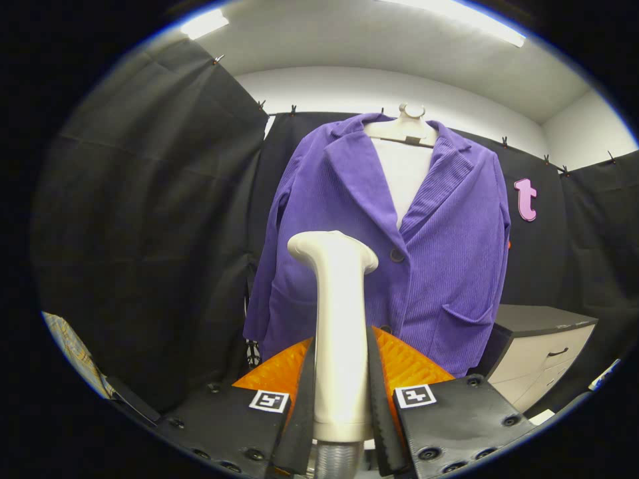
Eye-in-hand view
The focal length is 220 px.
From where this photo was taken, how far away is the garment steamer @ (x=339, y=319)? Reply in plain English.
I'd say 11.9cm.
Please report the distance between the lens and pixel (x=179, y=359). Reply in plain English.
I'd say 67.6cm.
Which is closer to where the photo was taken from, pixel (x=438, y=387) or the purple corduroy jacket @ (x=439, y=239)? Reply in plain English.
I'd say pixel (x=438, y=387).
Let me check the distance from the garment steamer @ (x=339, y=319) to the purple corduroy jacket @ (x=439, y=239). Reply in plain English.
About 25.5cm apart.
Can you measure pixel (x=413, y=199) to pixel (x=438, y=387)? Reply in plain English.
Just about 32.2cm.
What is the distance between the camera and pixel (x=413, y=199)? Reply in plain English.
32.4cm, roughly.
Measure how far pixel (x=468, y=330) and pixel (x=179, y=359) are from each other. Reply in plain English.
About 107.6cm, straight-line.
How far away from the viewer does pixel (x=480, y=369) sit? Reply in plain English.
30.0cm.
